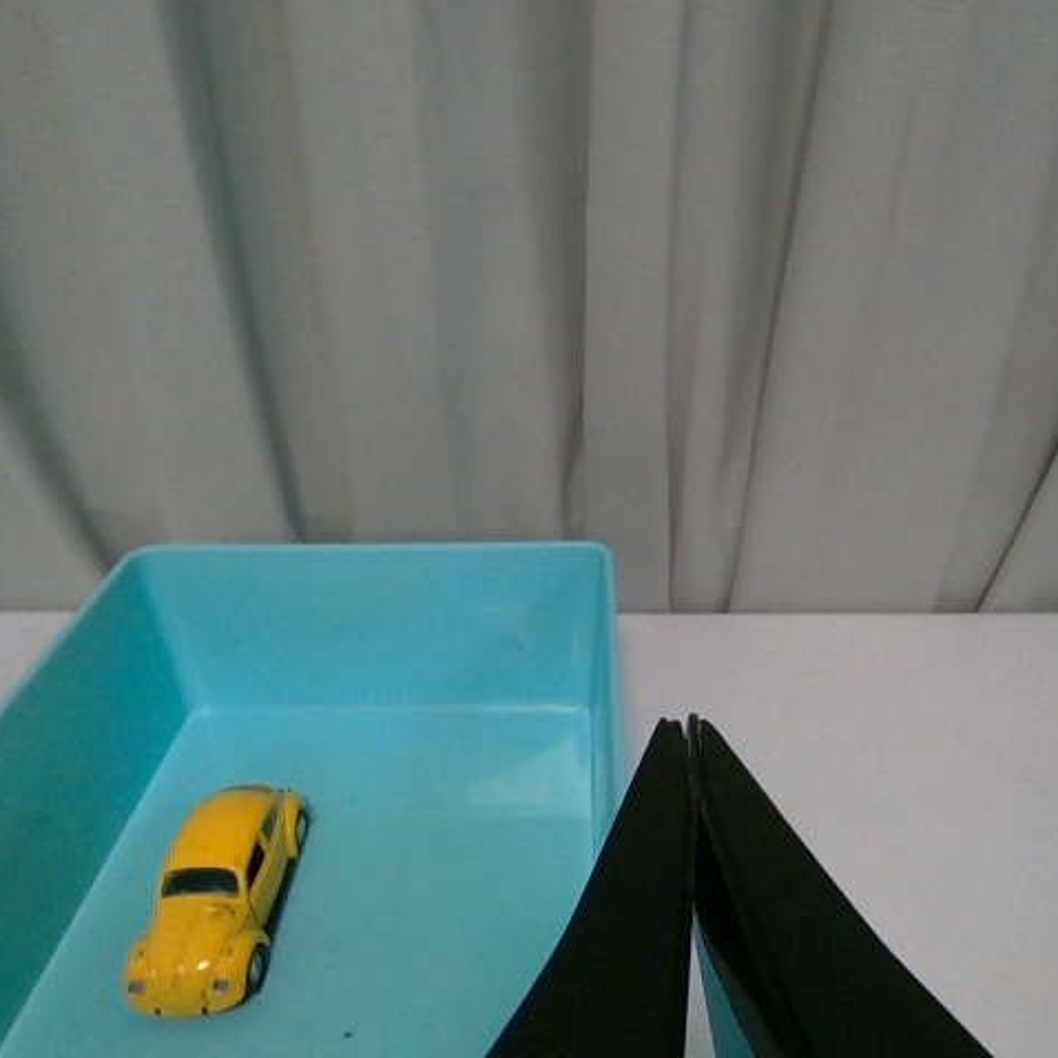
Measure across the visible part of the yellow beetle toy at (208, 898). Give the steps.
Physical size ≈ 4.5 cm
Opposite edges: (159, 885), (272, 917)
Size in pixels = √((272 − 159)² + (917 − 885)²) = 117 px
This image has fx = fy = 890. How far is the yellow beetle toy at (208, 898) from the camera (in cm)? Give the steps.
Depth = focal length × physical size ÷ size in pixels = 890 × 4.5 ÷ 117 = 34.2 cm
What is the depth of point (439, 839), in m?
0.405
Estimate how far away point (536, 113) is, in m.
0.400
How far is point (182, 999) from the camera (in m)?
0.318
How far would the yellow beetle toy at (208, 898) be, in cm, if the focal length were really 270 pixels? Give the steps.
Depth = focal length × physical size ÷ size in pixels = 270 × 4.5 ÷ 117 = 10.4 cm
